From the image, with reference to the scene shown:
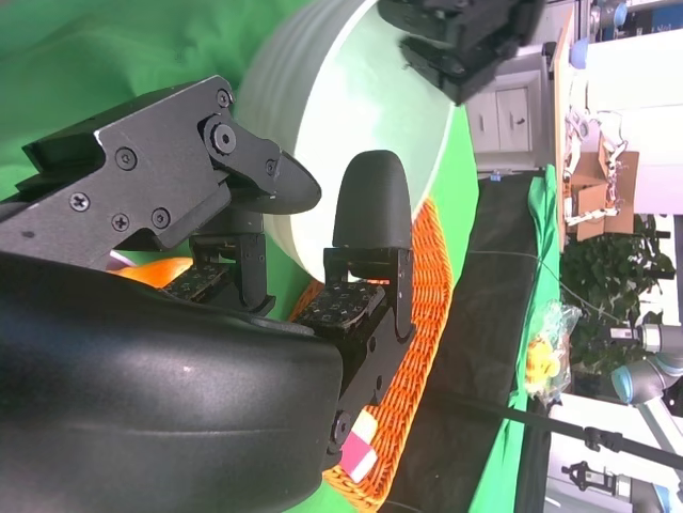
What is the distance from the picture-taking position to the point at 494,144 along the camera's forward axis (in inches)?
85.10

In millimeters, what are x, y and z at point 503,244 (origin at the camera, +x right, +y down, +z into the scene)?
(435, -31, 1153)

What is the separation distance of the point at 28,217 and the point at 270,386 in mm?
56

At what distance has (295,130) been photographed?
0.654ft

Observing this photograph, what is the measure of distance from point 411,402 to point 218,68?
36.6 cm

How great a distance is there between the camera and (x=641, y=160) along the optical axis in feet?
7.017

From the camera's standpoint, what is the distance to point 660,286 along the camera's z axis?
3809mm

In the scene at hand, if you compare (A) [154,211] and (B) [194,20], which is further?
(B) [194,20]

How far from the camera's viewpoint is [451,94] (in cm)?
29.4

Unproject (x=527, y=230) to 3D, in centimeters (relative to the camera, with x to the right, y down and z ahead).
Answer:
(50.6, -7.0, 115.7)

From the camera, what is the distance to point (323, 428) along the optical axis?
0.103 m

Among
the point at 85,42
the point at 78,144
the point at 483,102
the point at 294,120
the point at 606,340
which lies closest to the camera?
the point at 78,144

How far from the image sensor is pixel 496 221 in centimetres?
121.1

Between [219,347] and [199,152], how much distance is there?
0.058m

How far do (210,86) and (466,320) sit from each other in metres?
1.016

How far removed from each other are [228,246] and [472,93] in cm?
21.4

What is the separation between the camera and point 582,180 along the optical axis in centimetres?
205.2

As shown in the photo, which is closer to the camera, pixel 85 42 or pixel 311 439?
pixel 311 439

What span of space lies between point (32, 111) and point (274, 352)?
21.8cm

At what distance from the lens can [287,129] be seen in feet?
0.665

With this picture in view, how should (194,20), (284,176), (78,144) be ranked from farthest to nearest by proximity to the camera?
(194,20), (284,176), (78,144)

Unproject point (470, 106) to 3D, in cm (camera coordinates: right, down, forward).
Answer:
(61.6, -74.4, 206.4)

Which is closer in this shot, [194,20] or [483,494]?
[194,20]
